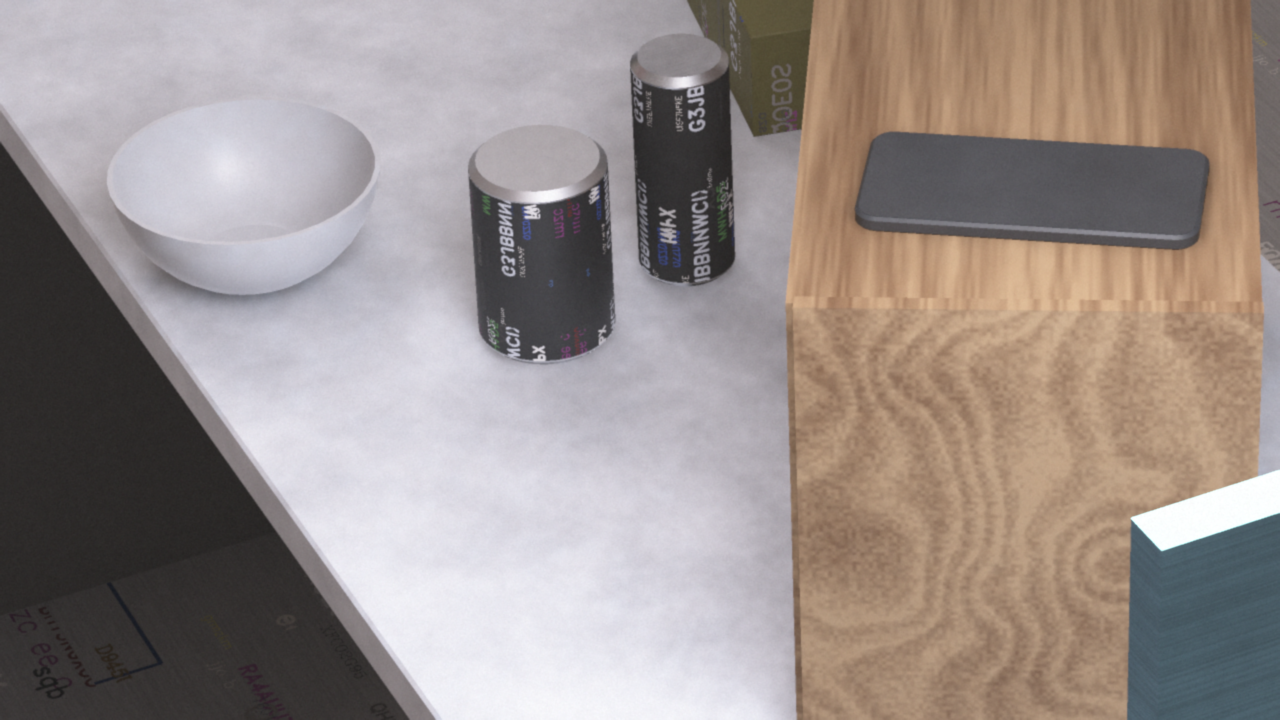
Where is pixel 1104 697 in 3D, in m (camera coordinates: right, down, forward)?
(0.221, 0.161, 2.480)

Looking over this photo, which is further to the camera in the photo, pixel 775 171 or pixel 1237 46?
pixel 775 171

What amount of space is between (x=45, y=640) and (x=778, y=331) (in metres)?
1.091

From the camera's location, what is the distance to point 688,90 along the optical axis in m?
2.772

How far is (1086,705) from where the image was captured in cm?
248.4

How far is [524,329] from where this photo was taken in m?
2.775

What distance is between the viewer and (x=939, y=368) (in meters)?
2.379

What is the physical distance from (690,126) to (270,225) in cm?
26.7

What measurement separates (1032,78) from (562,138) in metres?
0.341

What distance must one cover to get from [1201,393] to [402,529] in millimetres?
487

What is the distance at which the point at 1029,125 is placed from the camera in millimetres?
2486

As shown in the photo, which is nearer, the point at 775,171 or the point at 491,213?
the point at 491,213

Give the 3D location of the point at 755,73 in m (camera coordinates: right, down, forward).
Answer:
(0.065, -0.162, 2.946)

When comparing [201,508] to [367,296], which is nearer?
[367,296]

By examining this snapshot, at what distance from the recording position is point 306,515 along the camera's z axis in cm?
268.7

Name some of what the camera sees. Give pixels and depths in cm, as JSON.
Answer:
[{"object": "bowl", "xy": [245, 191], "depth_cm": 291.8}]

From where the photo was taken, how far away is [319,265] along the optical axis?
9.286 feet

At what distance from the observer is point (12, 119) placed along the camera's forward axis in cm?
301.6
